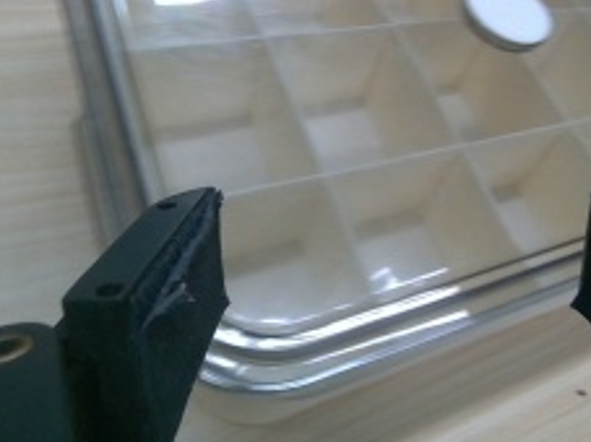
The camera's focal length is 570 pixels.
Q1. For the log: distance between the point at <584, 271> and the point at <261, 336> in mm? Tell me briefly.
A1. Somewhere around 67 millimetres.

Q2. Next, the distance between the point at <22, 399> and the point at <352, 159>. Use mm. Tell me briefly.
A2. The distance is about 203 millimetres.

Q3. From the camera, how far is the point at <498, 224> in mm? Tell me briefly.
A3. Around 197 millimetres.

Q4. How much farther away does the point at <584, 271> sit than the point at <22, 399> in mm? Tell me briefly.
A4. Just about 36 millimetres.

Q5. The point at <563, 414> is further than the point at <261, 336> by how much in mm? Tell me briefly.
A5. By about 91 millimetres.

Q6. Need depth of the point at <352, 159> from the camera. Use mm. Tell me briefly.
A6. 252 millimetres or so.

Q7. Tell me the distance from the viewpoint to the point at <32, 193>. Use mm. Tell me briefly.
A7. 220 millimetres, roughly.

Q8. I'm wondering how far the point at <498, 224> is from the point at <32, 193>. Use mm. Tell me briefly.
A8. Roughly 172 millimetres in a straight line.

